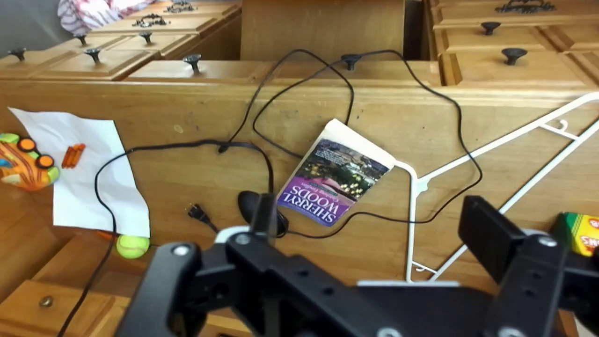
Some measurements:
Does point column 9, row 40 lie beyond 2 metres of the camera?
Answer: No.
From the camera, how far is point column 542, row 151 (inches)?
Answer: 17.1 inches, roughly.
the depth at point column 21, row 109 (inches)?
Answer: I'd estimate 24.7 inches.
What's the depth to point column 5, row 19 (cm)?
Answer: Roughly 130.4 centimetres from the viewpoint.
